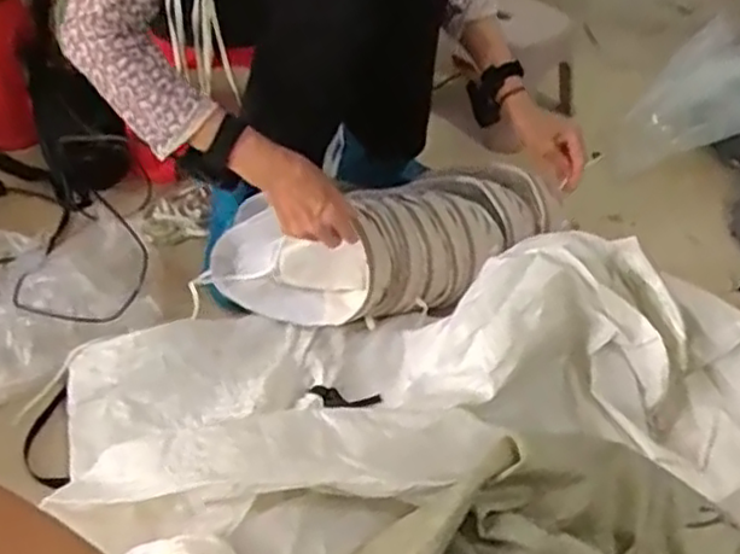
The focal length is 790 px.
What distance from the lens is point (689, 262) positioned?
1231 millimetres

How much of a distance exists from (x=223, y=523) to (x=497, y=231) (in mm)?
560

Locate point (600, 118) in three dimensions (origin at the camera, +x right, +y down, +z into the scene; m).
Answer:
(0.434, -0.297, 1.479)

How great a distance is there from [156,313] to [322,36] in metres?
0.438

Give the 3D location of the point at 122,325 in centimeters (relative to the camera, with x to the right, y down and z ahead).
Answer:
(-33.9, 6.6, 107.8)

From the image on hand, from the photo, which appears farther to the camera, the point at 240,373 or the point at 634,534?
the point at 240,373

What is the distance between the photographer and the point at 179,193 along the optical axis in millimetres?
1293

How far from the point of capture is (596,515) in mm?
645

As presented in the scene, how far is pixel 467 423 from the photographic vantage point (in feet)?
2.473

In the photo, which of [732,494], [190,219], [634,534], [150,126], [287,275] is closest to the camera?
[634,534]

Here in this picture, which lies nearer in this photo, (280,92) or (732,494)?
(732,494)

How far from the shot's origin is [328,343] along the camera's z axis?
1.025 meters

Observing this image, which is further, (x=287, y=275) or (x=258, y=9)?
(x=287, y=275)

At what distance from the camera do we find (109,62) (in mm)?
838

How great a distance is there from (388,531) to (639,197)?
875 millimetres

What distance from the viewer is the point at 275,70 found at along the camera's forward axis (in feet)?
3.420

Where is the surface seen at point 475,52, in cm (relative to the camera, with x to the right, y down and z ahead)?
(15.2, -32.5, 114.3)

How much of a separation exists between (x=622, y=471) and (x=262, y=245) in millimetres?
583

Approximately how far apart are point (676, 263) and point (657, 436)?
1.311ft

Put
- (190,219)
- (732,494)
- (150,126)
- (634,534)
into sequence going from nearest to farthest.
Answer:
(634,534), (732,494), (150,126), (190,219)

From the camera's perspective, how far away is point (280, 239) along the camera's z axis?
106.6cm

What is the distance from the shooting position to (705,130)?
4.153ft

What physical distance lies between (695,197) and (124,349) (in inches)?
36.49
